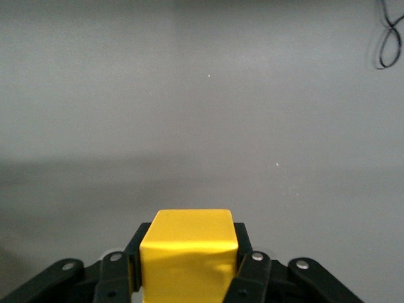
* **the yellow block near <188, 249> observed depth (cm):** 12.5
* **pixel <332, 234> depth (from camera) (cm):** 56.6
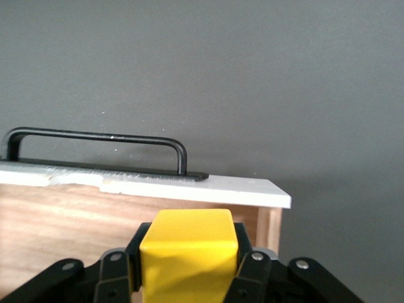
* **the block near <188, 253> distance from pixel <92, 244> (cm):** 19.3
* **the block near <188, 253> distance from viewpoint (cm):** 11.9
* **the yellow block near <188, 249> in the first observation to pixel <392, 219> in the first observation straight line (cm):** 62.4
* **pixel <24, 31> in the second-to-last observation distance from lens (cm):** 46.2
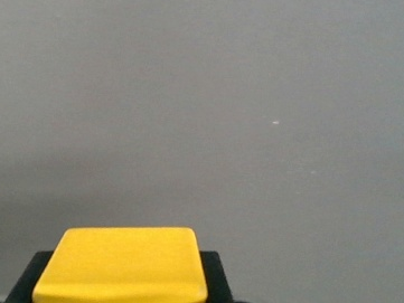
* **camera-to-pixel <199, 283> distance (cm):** 12.9
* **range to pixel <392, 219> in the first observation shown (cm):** 55.4
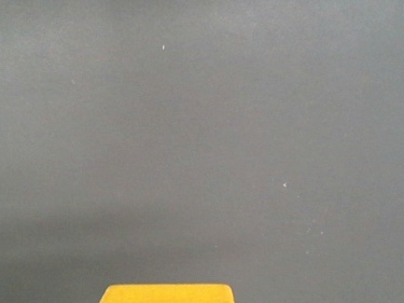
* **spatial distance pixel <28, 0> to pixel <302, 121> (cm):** 36.8
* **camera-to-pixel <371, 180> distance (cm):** 55.5
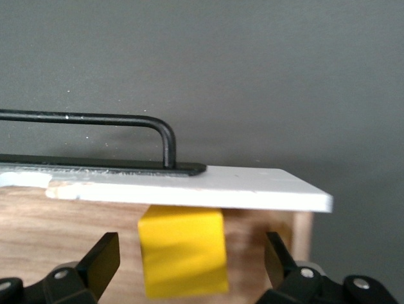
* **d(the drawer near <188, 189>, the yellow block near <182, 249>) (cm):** 4.2
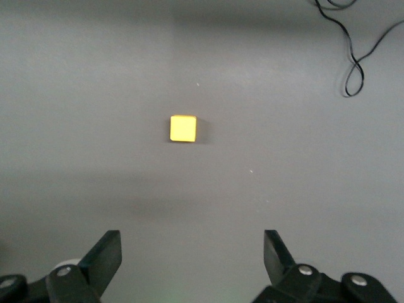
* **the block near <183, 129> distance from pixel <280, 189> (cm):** 27.3
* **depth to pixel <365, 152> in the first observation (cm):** 51.5
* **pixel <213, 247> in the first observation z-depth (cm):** 12.4
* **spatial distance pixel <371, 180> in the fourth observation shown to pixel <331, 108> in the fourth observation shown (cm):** 11.1
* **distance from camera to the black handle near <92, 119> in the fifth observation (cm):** 14.9
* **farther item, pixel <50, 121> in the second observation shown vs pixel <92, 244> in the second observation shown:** pixel <50, 121> in the second observation shown
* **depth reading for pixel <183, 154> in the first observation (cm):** 52.1
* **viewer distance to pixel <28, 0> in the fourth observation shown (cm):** 50.9
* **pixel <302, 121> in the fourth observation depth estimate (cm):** 54.1
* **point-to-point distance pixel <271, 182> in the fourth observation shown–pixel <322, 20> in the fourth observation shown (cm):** 20.8
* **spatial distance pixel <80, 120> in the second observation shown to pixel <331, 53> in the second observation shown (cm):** 37.8
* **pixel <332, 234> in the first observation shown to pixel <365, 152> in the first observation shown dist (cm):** 20.3
